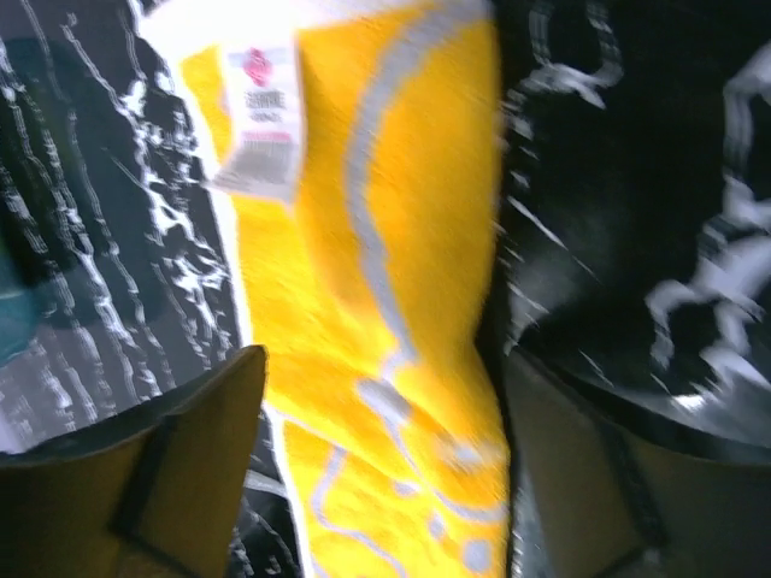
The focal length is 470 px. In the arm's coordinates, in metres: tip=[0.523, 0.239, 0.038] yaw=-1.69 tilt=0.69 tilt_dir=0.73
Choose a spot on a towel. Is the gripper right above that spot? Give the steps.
Towel: at (365, 276)
Spot straight below the gripper: (390, 350)
Error right in the image ≈ -0.008 m
Error up in the image ≈ 0.025 m
Image right, in the arm's axes = (cos(yaw), sin(yaw)) = (cos(-1.69), sin(-1.69)) = (-0.119, -0.993)
Image up, in the arm's axes = (-sin(yaw), cos(yaw)) = (0.993, -0.119)
Move = error right · image right + error up · image up = -0.008 · (-0.119, -0.993) + 0.025 · (0.993, -0.119) = (0.026, 0.005) m
Goal = tip + move = (0.523, 0.239) + (0.026, 0.005) = (0.549, 0.244) m
Length of the move = √(0.026² + 0.005²) = 0.026 m
Lined up (within 0.02 m)? 0.026 ≥ 0.02, so no
